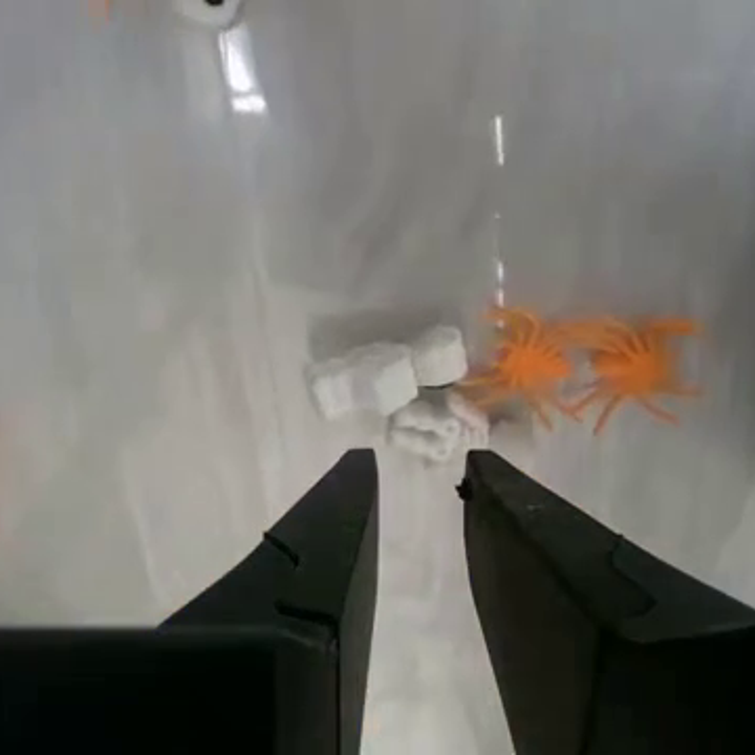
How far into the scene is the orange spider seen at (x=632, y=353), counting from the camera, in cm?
Looking through the camera, the orange spider seen at (x=632, y=353) is about 15.9 cm away.
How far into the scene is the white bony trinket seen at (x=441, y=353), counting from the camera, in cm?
Looking through the camera, the white bony trinket seen at (x=441, y=353) is about 14.6 cm away.
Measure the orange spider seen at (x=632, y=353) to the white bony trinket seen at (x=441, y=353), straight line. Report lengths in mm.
The orange spider seen at (x=632, y=353) and the white bony trinket seen at (x=441, y=353) are 48 mm apart.
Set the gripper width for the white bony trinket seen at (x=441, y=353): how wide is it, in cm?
Side to side, the width of the white bony trinket seen at (x=441, y=353) is about 1.2 cm.
